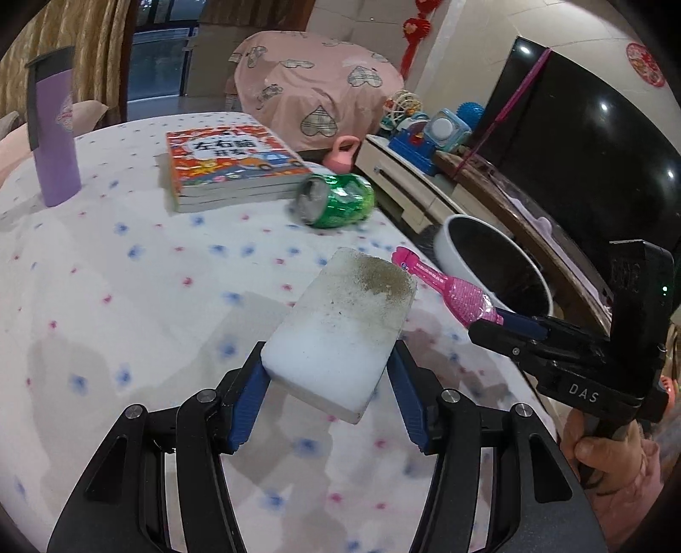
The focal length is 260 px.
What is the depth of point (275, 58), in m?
1.170
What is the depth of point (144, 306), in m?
0.157
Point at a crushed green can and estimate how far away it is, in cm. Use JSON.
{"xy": [327, 200], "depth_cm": 24.9}
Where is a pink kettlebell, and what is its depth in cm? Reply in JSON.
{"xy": [339, 160], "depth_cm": 139.8}
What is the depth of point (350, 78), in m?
1.138
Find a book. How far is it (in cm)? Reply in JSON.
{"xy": [228, 163], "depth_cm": 26.4}
